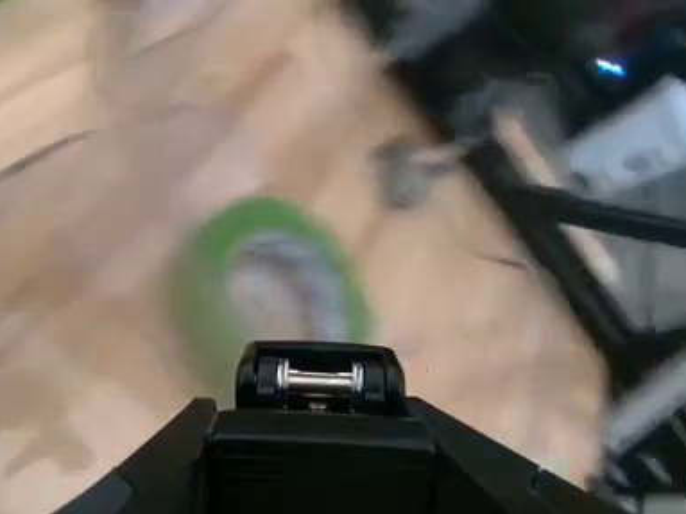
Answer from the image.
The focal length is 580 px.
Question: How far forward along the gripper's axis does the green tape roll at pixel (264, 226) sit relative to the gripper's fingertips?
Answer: 243 mm

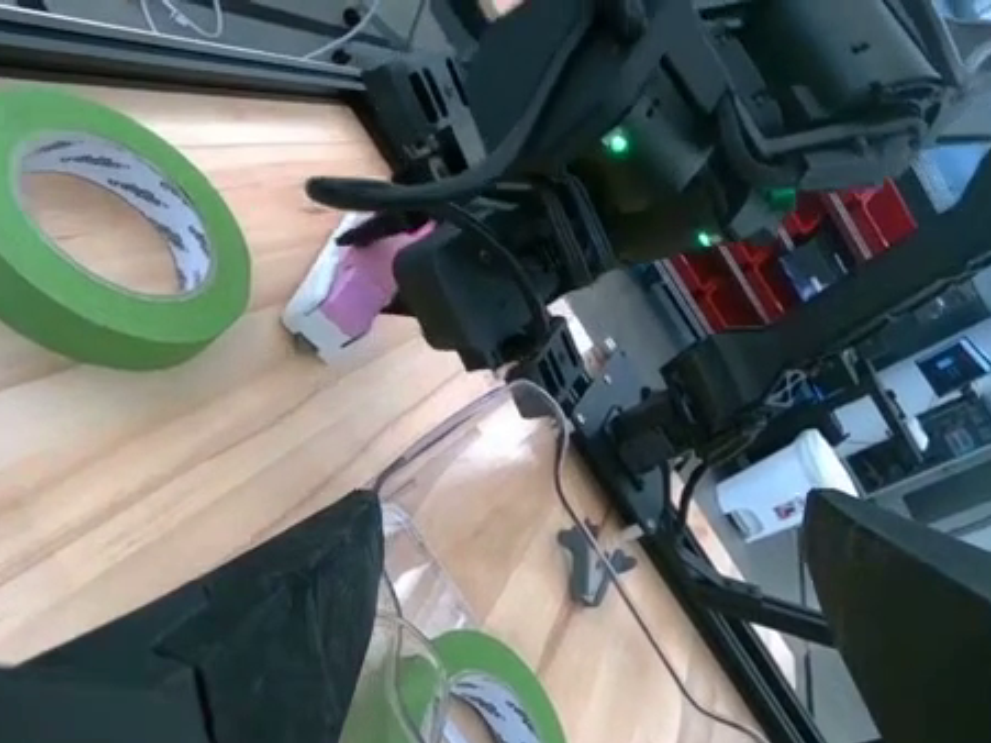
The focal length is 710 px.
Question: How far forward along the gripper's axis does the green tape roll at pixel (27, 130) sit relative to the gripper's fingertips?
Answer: 197 mm

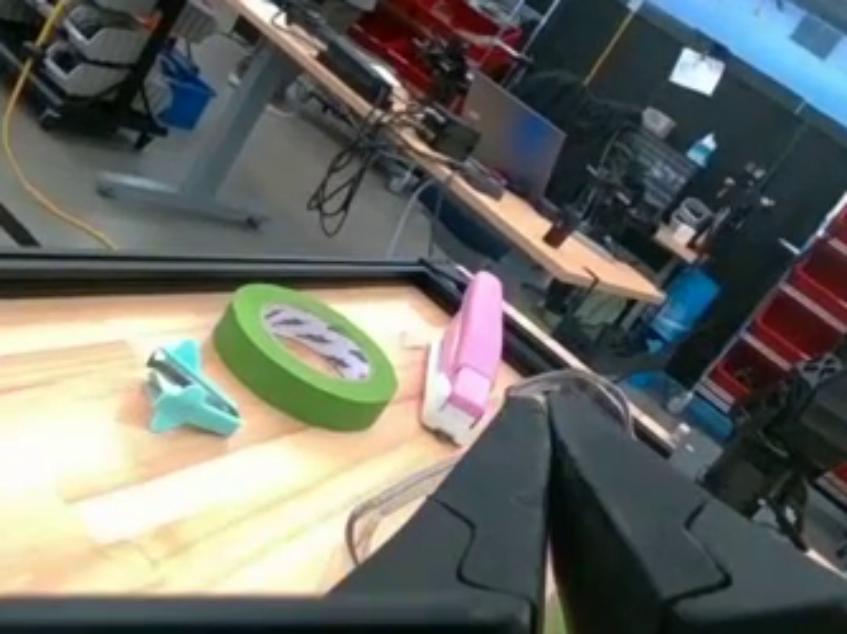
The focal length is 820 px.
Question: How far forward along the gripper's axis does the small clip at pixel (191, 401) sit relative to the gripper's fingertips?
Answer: 270 mm

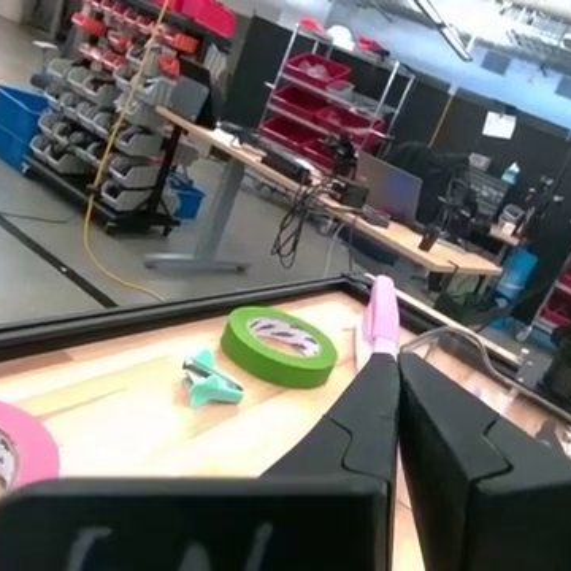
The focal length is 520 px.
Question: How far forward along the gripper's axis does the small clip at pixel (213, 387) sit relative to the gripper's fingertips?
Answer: 269 mm

